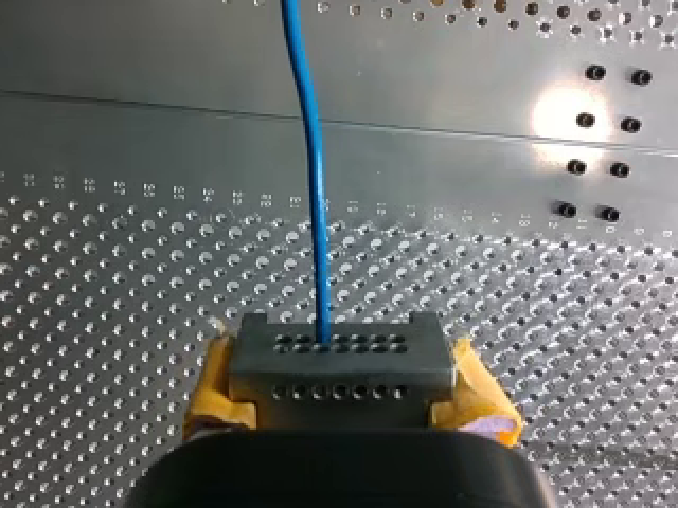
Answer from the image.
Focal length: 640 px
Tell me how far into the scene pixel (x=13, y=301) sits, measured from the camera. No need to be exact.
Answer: around 46 cm
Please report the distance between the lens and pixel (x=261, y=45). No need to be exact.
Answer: around 41 cm
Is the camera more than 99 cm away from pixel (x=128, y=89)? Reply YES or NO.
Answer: NO
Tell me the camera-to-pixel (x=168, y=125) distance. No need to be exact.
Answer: around 42 cm
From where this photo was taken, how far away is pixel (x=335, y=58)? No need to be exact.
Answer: around 41 cm
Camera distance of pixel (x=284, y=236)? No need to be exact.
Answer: around 45 cm
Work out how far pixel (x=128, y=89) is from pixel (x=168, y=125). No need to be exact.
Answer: around 3 cm
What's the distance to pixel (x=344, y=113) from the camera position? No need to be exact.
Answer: around 42 cm
